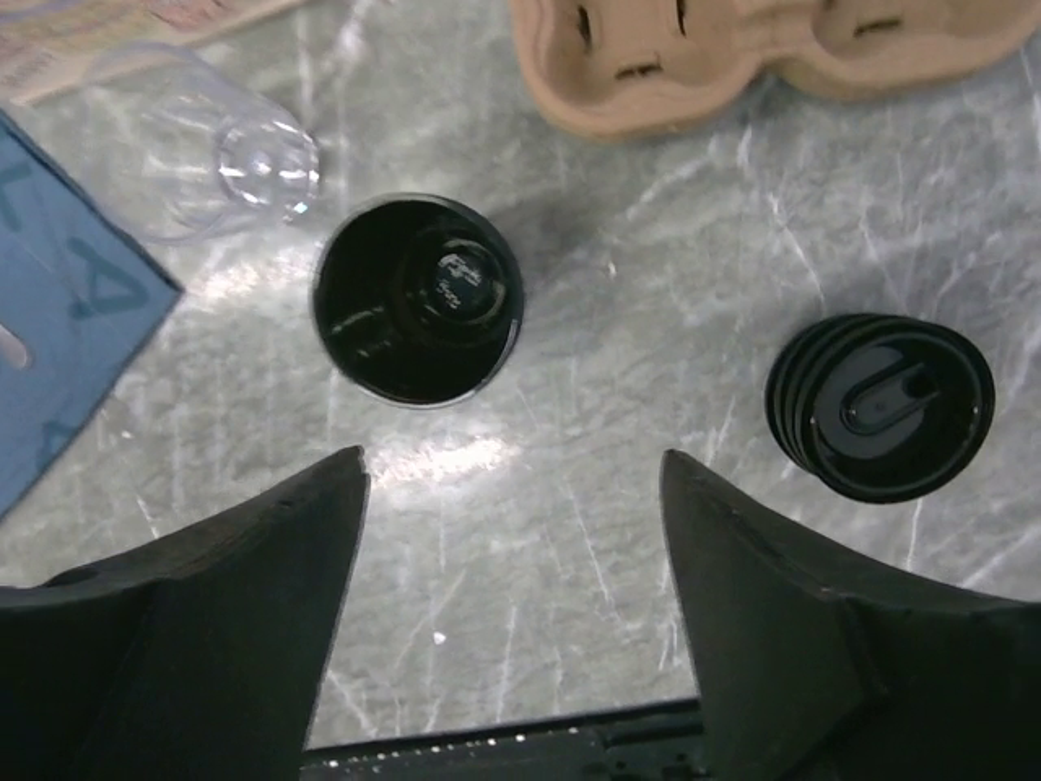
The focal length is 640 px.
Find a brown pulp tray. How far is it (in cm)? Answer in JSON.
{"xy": [615, 69], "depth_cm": 30.4}
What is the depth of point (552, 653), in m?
0.419
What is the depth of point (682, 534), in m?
0.130
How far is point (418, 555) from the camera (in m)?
0.412
